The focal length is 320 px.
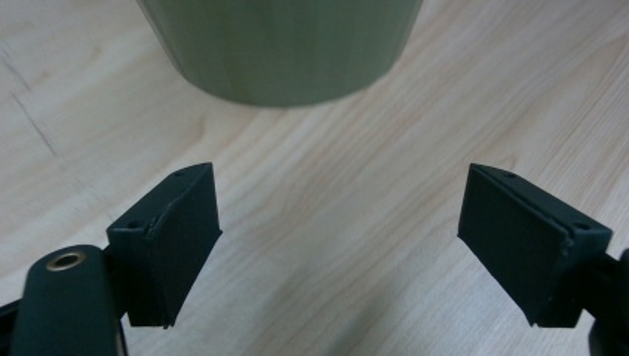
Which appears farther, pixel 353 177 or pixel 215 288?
pixel 353 177

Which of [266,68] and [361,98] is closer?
[266,68]

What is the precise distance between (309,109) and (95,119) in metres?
0.12

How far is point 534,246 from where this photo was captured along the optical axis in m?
0.07

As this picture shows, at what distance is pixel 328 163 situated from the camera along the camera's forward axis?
0.527 feet

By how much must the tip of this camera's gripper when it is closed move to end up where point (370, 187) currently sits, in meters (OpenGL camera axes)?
(0.017, 0.003, -0.040)

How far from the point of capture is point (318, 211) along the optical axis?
0.15 metres

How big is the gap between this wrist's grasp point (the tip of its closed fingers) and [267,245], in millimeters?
45

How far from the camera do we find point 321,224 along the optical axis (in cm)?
14.4

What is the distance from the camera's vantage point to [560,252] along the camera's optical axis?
2.57 inches

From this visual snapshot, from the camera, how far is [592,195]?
15.3 centimetres

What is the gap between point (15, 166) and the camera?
6.26 inches

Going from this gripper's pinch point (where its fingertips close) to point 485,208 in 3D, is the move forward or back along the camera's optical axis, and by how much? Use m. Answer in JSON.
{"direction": "back", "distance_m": 0.025}

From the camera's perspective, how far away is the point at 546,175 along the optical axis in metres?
0.16

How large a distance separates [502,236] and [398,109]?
11.2cm

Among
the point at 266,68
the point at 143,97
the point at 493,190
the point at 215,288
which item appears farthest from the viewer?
the point at 143,97

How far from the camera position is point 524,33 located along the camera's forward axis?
217 millimetres

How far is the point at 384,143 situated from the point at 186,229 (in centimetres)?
11.5

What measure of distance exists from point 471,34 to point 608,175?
4.65 inches

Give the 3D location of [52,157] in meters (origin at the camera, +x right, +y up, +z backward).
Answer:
(-0.133, 0.010, -0.162)

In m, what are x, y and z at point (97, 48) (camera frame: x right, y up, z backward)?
(-0.140, 0.084, -0.206)

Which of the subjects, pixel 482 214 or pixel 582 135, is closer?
pixel 482 214

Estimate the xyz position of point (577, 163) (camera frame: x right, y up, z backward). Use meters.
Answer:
(0.134, 0.007, -0.162)

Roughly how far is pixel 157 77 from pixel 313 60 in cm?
10.2

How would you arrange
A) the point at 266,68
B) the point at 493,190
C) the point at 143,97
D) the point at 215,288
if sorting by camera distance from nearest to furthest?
the point at 493,190 → the point at 215,288 → the point at 266,68 → the point at 143,97

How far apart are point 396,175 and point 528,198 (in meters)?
0.08

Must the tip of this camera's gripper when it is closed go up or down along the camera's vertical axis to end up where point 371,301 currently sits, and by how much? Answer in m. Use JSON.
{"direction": "down", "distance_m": 0.042}
